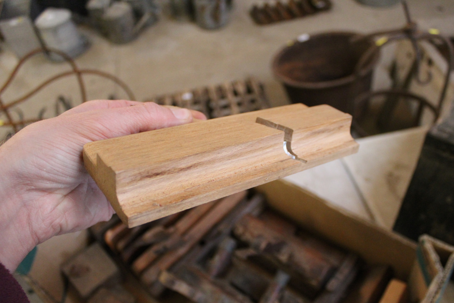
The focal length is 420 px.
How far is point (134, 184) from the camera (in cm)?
32.0
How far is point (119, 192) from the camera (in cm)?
31.8
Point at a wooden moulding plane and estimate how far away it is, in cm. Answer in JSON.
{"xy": [212, 158], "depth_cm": 34.1}
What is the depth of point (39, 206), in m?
0.390
